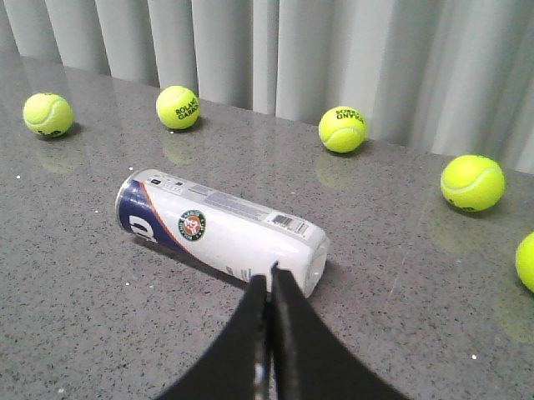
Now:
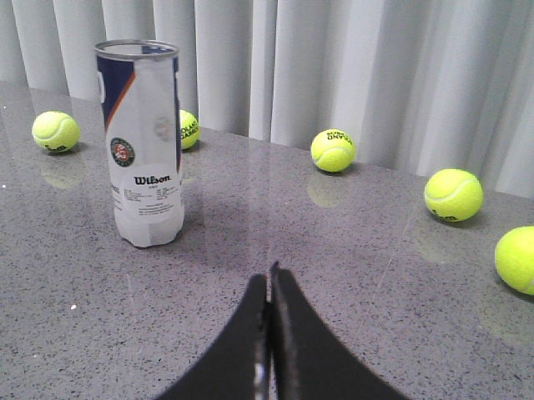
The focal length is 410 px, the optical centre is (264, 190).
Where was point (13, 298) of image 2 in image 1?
[12, 315]
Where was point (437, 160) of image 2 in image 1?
[455, 137]
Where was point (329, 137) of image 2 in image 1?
[339, 116]
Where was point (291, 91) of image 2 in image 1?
[297, 63]
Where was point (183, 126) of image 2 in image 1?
[181, 105]
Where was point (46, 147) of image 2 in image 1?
[39, 132]
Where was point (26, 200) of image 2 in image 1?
[21, 196]
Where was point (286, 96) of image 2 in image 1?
[292, 68]
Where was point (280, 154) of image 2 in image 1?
[286, 131]
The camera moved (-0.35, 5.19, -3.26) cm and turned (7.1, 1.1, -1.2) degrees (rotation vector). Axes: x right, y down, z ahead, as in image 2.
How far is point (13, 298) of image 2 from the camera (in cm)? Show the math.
Match in image 1: (12, 315)
Lens distortion: small
Corrected for the turn = (12, 315) rotated by (-7.1, -1.1, 1.2) degrees = (-14, 369)
Disparity in y = 369 - 298 = 71 px
Pixels from centre = 369 - 190 = 179 px
Depth = (focal length × move down - pixels from centre × move ahead) / disparity = (410 × 5.19 - 179 × (-3.26)) / 71 = (2127.9 - (-583.54)) / 71 = 2711.44 / 71 = 38.2 cm
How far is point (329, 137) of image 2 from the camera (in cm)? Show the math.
Match in image 1: (339, 116)
Lens distortion: small
Corrected for the turn = (339, 116) rotated by (-7.1, -1.1, 1.2) degrees = (331, 169)
Disparity in y = 169 - 137 = 32 px
Pixels from centre = 169 - 190 = -21 px
Depth = (focal length × move down - pixels from centre × move ahead) / disparity = (410 × 5.19 - (-21) × (-3.26)) / 32 = (2127.9 - 68.46) / 32 = 2059.44 / 32 = 64.4 cm
